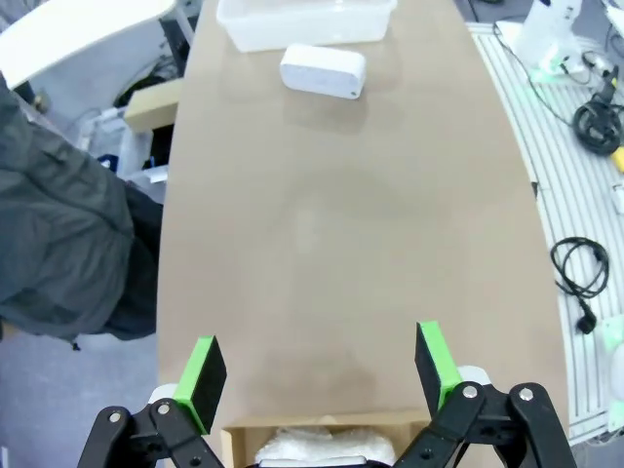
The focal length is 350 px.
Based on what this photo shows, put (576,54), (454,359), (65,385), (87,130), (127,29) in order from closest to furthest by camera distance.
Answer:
(454,359) → (576,54) → (127,29) → (65,385) → (87,130)

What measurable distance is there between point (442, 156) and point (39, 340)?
81.44 inches

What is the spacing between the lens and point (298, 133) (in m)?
0.559

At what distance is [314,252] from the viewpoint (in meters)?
0.496

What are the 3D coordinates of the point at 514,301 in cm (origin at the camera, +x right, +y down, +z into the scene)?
(28.4, 8.9, 44.5)

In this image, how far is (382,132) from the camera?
0.546 m

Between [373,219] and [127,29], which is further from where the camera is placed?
[127,29]

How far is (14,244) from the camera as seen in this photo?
1.203 feet

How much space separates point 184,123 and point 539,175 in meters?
0.721

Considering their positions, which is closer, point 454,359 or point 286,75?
point 454,359

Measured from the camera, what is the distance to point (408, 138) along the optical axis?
0.538m

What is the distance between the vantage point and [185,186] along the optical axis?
21.63 inches

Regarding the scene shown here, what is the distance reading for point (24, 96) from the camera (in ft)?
6.019

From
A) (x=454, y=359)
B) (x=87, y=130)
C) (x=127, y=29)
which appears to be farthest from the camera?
(x=87, y=130)

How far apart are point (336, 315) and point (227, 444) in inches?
8.59

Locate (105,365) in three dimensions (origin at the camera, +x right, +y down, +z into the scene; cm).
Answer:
(-98.5, 59.2, 139.8)

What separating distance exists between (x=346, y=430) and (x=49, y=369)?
1848 mm

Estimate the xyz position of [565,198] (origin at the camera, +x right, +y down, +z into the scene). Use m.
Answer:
(0.534, -0.088, 0.621)

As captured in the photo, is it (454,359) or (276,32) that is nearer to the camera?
(454,359)

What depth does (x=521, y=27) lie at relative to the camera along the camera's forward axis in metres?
0.707

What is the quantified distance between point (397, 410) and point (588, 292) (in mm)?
454

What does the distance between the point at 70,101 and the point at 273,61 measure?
89.12 inches

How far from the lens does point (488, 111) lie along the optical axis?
54.3 centimetres
